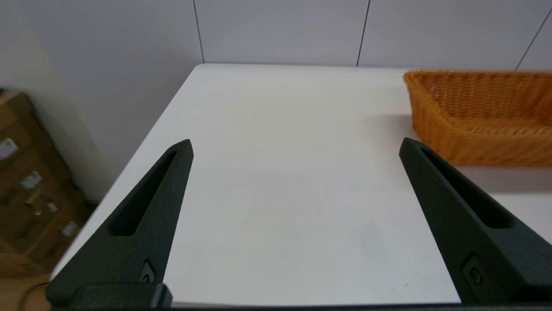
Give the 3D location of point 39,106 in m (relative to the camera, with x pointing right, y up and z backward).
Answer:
(-0.736, 0.161, -0.842)

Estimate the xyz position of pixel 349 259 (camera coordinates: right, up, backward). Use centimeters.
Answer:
(7.8, -11.1, -30.9)

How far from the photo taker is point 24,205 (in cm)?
89.6

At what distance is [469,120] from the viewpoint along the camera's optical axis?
0.527m

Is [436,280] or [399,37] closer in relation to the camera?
[436,280]

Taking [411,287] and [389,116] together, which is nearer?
[411,287]

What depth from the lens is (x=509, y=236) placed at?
0.235 ft

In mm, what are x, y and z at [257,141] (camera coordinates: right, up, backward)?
(-39, 30, -470)

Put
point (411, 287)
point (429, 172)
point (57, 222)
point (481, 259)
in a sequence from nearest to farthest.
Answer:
point (481, 259) → point (429, 172) → point (411, 287) → point (57, 222)

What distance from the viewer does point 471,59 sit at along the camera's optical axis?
734mm

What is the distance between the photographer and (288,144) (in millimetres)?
467

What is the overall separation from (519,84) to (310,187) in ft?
1.436

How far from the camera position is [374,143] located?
0.481m

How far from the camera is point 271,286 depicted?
11.11 inches

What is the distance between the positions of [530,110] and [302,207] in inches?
19.78

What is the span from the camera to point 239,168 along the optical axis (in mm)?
418

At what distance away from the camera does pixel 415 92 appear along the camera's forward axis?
0.439 m

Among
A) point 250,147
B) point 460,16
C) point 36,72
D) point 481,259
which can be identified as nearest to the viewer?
point 481,259

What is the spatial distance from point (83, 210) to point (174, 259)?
44.06 inches

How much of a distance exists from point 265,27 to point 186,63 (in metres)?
0.231

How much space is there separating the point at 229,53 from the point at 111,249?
722 mm

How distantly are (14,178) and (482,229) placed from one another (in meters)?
1.178

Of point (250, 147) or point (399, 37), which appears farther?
point (399, 37)
